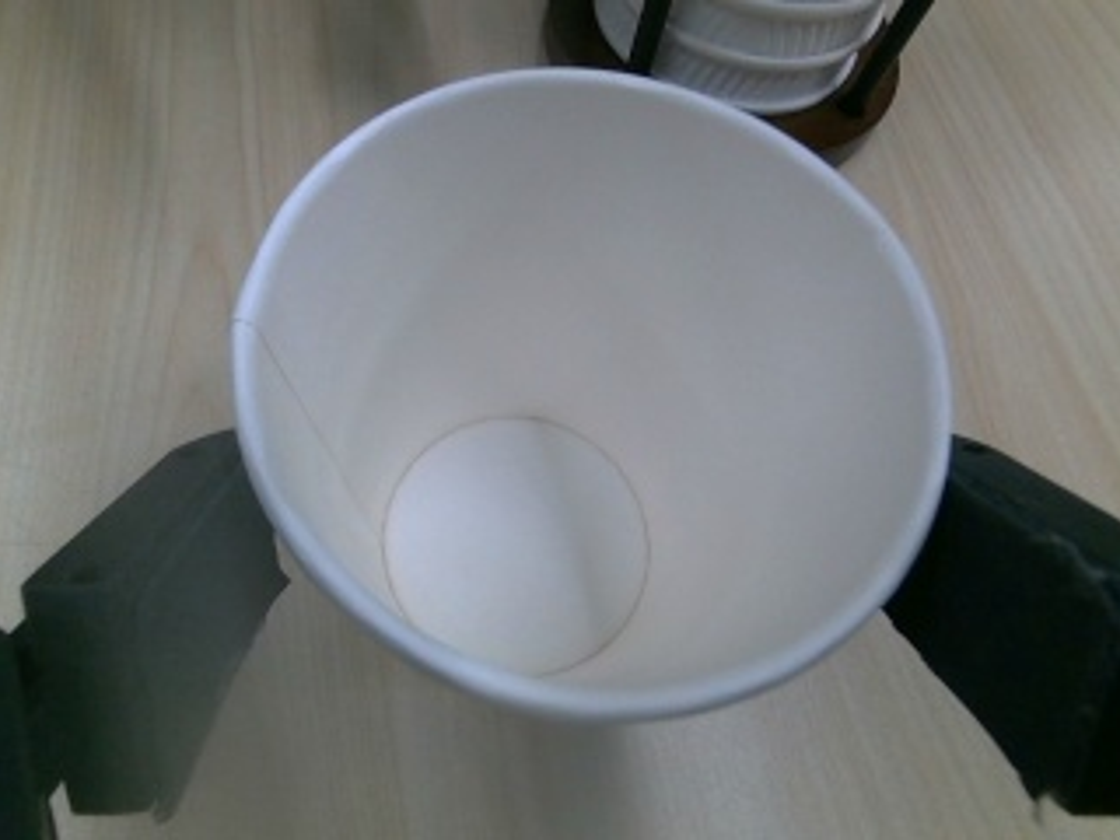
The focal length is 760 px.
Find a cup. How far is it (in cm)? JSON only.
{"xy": [589, 376], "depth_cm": 14.2}
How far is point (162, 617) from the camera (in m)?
0.07
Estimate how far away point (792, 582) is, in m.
0.08
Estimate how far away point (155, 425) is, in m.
0.17
